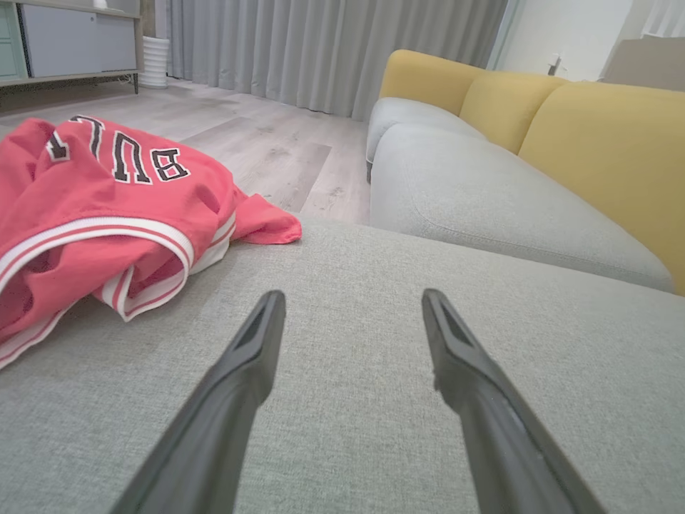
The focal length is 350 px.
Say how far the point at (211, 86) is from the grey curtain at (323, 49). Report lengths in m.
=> 1.16 m
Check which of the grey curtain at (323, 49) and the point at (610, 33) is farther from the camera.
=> The grey curtain at (323, 49)
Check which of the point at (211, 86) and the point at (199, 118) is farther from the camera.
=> The point at (211, 86)
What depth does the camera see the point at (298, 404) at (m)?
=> 0.19 m
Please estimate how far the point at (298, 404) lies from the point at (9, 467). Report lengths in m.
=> 0.13 m
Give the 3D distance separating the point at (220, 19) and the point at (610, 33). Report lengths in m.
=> 3.11 m
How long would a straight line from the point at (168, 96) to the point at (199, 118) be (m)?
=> 0.62 m
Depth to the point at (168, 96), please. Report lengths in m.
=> 2.69 m
